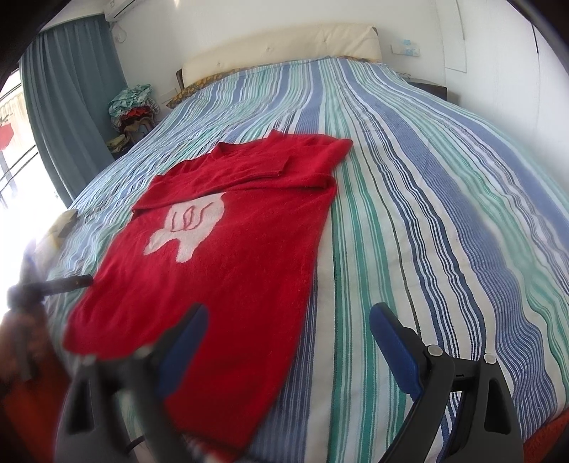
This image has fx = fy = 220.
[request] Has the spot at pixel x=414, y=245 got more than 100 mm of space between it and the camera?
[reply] yep
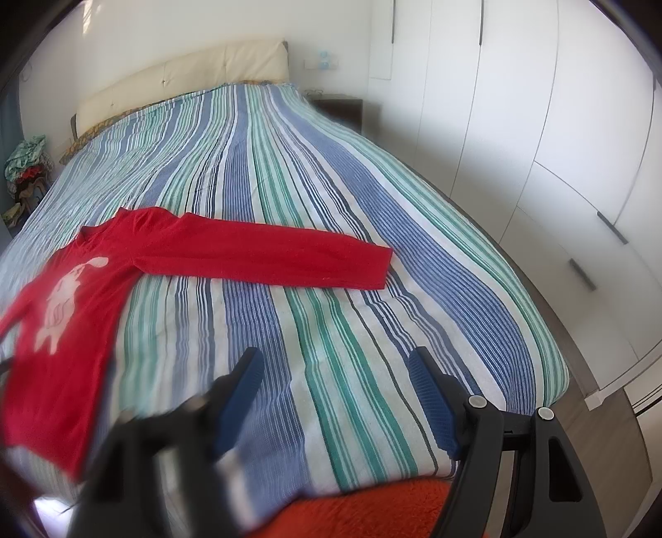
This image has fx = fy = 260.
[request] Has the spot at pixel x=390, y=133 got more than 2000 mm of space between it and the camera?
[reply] nope
